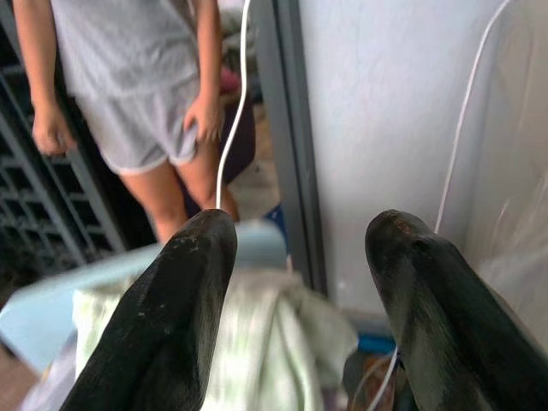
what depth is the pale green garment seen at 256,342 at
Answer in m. 0.247 m
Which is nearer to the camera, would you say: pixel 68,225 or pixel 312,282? Pixel 312,282
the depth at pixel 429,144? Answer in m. 0.702 m
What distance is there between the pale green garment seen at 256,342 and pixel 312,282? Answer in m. 0.701 m
